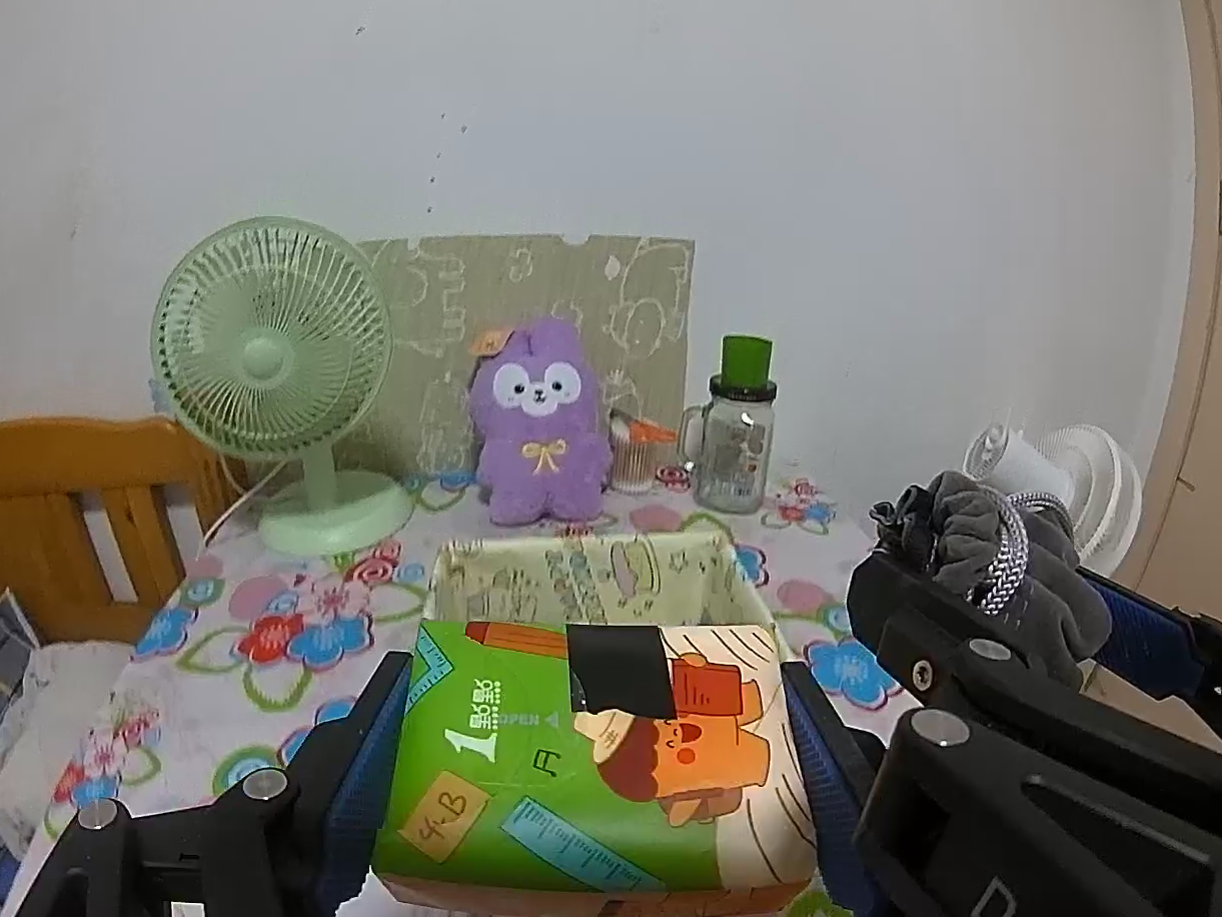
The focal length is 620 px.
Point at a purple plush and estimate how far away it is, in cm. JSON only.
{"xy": [532, 397], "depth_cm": 62.1}
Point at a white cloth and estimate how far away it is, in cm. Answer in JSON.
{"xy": [87, 687], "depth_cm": 46.6}
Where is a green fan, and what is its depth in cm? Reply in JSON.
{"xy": [271, 325], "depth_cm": 42.6}
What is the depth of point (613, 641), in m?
0.110
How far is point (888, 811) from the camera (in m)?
0.056
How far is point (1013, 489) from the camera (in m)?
0.678
